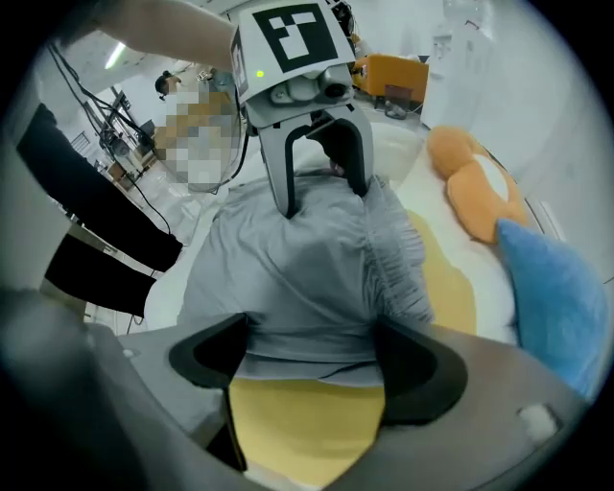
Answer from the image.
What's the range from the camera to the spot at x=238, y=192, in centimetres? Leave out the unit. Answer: 15.9
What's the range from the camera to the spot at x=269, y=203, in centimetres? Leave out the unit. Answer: 13.2
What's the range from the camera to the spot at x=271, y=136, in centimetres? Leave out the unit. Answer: 10.5
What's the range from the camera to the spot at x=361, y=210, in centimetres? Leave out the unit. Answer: 13.9
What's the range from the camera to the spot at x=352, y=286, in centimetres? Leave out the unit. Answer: 9.2
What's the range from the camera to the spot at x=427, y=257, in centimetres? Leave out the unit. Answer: 14.7
